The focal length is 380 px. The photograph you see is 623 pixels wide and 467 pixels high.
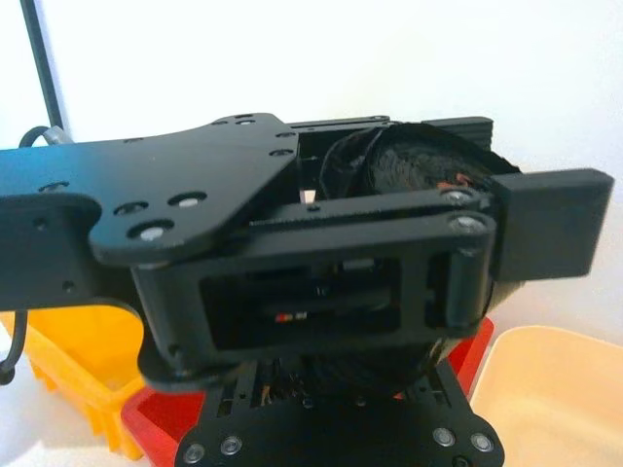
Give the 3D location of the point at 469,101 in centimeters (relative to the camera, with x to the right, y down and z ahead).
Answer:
(14.1, -12.0, 34.4)

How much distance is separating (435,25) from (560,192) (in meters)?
0.33

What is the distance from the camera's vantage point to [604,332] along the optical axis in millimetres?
344

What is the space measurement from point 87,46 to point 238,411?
73.5 centimetres

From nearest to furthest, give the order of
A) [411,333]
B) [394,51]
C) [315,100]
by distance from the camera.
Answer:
[411,333], [394,51], [315,100]

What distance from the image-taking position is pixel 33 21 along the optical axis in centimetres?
63.5

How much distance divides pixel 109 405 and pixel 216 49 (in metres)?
0.42

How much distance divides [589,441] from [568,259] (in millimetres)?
337

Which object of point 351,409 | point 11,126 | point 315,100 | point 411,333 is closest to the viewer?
point 411,333

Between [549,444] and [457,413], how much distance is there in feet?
0.88

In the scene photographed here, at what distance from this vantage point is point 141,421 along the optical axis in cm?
23.1

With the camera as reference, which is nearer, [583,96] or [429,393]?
[429,393]

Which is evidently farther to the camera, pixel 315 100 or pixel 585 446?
pixel 315 100

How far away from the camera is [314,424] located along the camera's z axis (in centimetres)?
10.5

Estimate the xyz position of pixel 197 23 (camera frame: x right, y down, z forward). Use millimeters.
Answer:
(-152, -275, 496)

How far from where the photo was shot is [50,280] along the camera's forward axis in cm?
7.3

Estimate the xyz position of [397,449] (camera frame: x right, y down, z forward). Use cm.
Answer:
(2.2, 5.6, 9.8)

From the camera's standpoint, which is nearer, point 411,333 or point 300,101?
point 411,333

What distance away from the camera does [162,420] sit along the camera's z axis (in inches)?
9.74

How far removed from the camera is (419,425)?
103mm

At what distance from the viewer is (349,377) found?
10.8 cm

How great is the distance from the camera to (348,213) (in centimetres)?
6.0

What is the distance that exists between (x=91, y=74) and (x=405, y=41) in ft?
1.87
